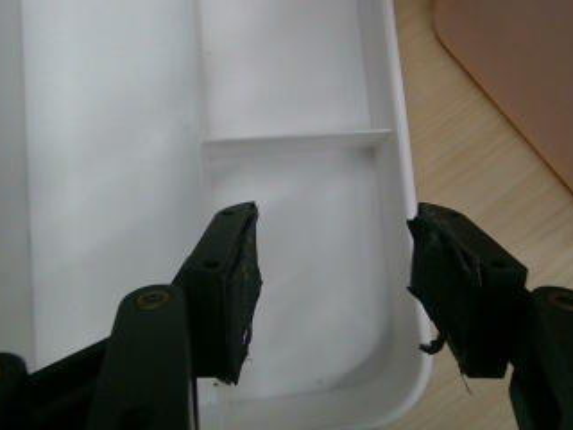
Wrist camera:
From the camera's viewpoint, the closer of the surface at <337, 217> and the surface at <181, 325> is the surface at <181, 325>.
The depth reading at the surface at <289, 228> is 0.17 m.
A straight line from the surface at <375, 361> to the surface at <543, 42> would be 0.14 m long.
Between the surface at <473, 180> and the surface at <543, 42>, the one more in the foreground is the surface at <543, 42>.
